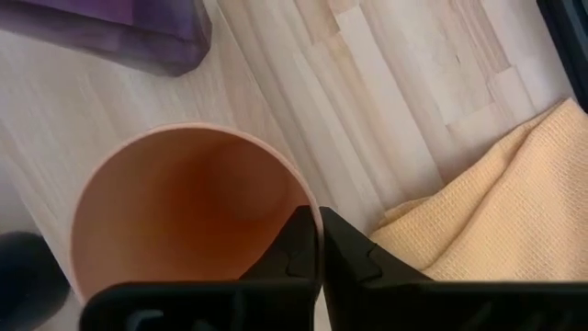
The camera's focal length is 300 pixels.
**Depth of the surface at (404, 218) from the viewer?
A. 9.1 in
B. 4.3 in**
A. 9.1 in

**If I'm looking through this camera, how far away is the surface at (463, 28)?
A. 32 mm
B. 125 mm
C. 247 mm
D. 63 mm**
C. 247 mm

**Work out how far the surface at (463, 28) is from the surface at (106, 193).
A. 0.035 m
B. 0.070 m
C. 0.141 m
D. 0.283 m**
D. 0.283 m

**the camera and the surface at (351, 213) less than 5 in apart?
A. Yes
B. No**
B. No

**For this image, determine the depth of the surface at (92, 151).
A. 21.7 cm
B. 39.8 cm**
A. 21.7 cm

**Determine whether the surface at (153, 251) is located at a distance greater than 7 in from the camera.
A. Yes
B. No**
B. No

